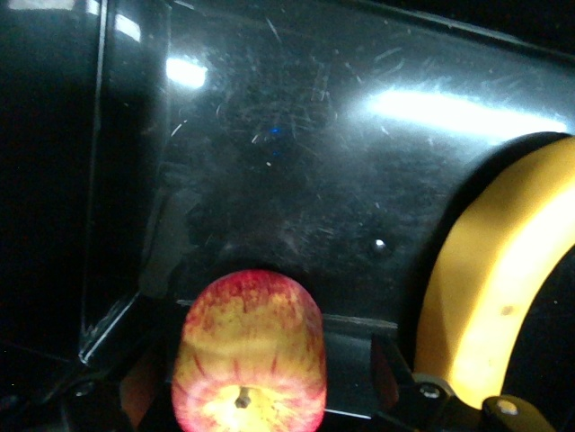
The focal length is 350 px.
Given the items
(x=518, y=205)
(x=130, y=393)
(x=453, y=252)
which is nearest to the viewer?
(x=130, y=393)

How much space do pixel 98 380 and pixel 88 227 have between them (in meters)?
0.091

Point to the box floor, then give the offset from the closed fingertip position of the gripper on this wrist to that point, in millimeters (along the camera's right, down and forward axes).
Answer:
[296,135], offset (13, -102, 0)

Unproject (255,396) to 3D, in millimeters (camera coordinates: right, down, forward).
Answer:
(-13, 65, 128)

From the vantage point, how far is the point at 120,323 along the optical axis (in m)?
0.193

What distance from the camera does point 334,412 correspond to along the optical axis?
21.0cm

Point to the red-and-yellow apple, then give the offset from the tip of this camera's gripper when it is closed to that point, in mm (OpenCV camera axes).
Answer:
[249,352], offset (-4, -15, -39)

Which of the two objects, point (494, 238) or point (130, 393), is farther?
point (494, 238)

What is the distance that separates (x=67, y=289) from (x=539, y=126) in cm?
25.3

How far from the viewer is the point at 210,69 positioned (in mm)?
156

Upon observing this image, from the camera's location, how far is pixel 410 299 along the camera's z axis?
0.188 metres

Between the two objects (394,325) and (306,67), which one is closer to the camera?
(306,67)

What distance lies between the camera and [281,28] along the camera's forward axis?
0.151 meters

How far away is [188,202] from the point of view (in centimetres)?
17.4

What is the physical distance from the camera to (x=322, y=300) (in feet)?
0.618

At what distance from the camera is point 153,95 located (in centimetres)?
15.9

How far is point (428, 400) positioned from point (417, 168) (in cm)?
10.5

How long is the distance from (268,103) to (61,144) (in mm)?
101

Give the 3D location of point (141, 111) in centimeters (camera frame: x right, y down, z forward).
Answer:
(-6.9, -5.0, 16.1)
